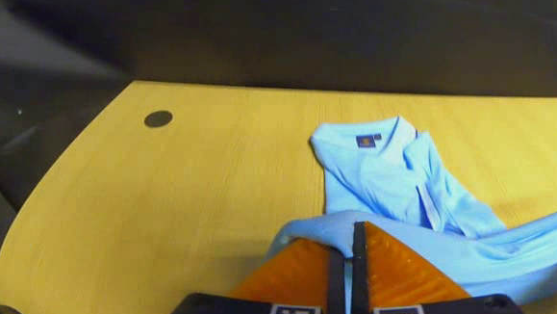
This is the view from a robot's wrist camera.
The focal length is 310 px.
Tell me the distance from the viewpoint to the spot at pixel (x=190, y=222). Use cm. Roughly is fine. 37 centimetres
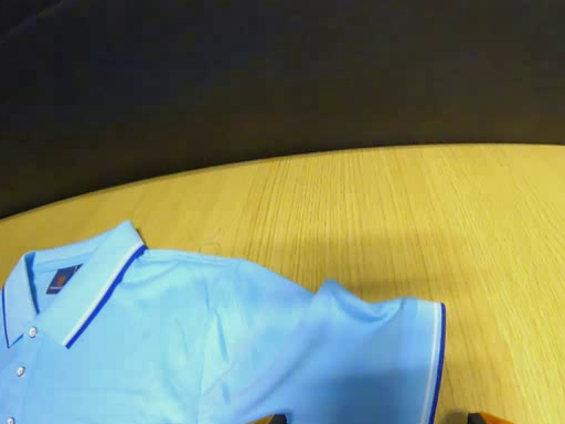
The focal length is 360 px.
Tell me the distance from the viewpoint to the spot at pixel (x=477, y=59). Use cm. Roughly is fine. 24 centimetres
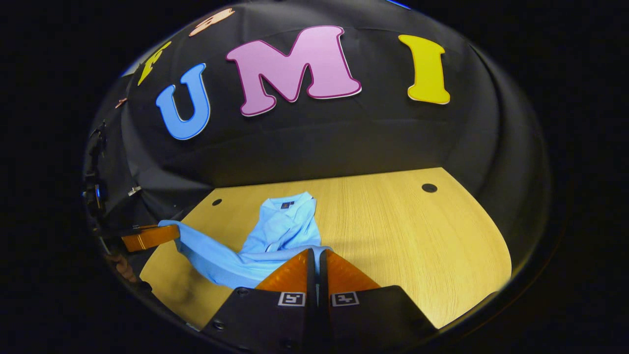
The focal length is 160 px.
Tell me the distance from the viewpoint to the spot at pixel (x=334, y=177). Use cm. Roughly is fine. 59 centimetres
